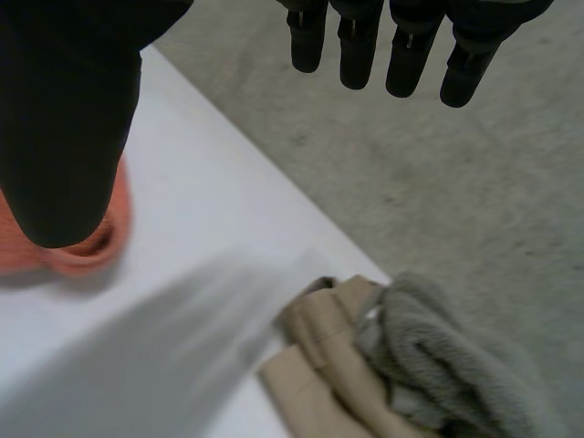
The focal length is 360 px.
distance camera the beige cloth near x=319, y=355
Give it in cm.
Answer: 28.8 cm
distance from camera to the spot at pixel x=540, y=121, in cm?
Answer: 56.9 cm
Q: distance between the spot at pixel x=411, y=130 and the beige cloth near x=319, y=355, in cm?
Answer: 47.2 cm
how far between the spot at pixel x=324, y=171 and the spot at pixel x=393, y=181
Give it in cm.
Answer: 13.1 cm
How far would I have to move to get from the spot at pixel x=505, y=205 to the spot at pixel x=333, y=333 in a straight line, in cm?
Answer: 47.5 cm
